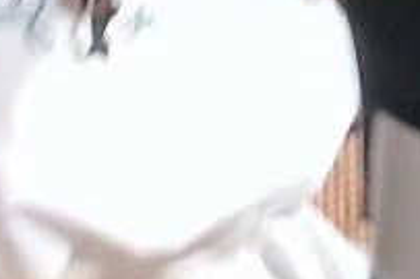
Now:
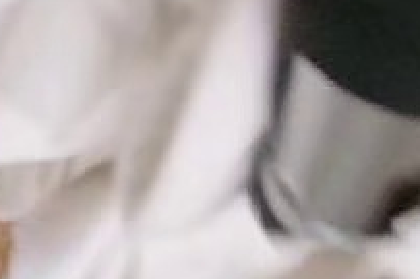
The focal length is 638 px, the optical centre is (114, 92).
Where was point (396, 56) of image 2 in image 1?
on the gripper
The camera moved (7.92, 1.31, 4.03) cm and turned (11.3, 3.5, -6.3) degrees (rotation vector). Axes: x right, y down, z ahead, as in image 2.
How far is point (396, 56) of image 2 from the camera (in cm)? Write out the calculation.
In image 1: it moves with the camera, so can't triangulate
Depth ≈ 8.3 cm
